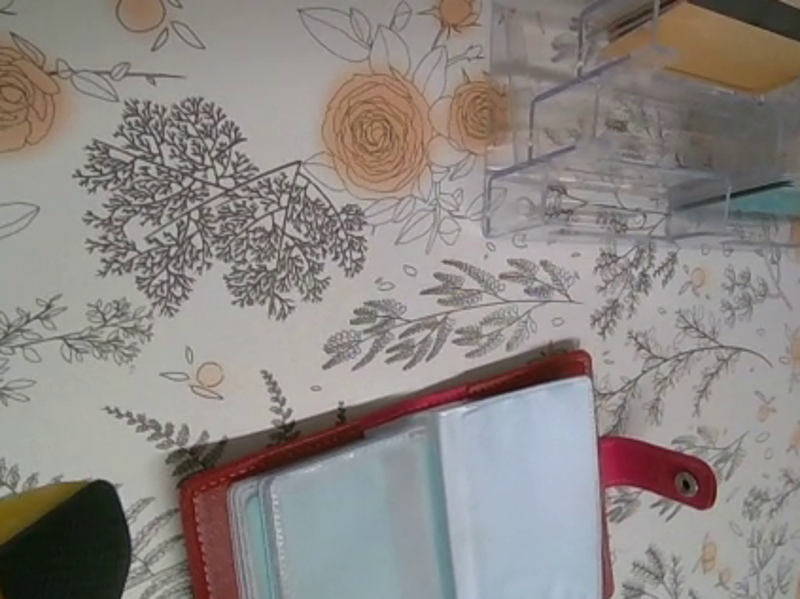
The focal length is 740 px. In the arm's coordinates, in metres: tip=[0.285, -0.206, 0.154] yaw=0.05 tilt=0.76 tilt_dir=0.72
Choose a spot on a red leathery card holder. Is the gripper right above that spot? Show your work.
Red leathery card holder: pixel (632, 463)
Going straight down, the gripper lands at: (183, 367)
Gap right in the image ≈ 0.171 m
Gap up in the image ≈ -0.058 m
Image right, in the arm's axes = (cos(yaw), sin(yaw)) = (cos(0.05), sin(0.05)) = (0.999, 0.050)
Image up, in the arm's axes = (-sin(yaw), cos(yaw)) = (-0.050, 0.999)
Move = gap right · image right + gap up · image up = 0.171 · (0.999, 0.050) + (-0.058) · (-0.050, 0.999) = (0.174, -0.049) m
Goal = tip + move = (0.285, -0.206) + (0.174, -0.049) = (0.459, -0.255) m
Distance to move = √(0.174² + (-0.049)²) = 0.181 m
Lined up (within 0.02 m)? 0.181 ≥ 0.02, so no
